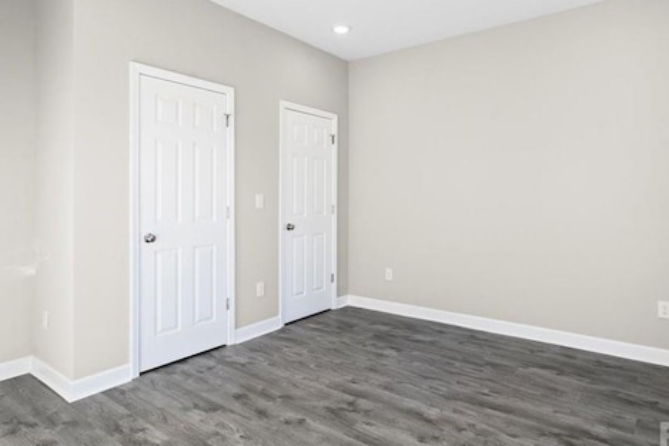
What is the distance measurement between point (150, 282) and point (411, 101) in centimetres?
296

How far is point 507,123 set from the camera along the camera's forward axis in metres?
3.69

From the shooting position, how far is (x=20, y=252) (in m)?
3.07

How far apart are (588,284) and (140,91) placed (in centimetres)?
369

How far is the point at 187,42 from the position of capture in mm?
3200

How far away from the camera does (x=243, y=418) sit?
2.47m

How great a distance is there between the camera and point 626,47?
308cm

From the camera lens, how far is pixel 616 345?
3.25 metres

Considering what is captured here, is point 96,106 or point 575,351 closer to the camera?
point 96,106

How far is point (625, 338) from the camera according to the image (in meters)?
3.21

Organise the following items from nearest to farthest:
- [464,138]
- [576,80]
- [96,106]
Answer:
[96,106] → [576,80] → [464,138]

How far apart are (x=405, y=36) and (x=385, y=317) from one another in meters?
2.83

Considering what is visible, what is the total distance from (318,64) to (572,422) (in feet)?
12.4

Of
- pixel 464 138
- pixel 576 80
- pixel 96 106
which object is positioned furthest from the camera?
pixel 464 138

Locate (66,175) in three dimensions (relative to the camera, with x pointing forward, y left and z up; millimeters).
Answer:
(2718, 1685, 302)

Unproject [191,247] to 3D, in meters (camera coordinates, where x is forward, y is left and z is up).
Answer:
(3.30, 1.09, -0.18)

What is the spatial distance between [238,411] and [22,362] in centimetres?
172

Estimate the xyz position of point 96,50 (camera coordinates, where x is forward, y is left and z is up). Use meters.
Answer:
(2.71, 1.52, 1.11)

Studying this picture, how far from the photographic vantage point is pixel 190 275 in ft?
10.8

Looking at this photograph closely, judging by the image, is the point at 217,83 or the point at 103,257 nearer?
the point at 103,257

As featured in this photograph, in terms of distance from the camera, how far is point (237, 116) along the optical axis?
3577mm

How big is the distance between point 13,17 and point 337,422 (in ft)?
11.3
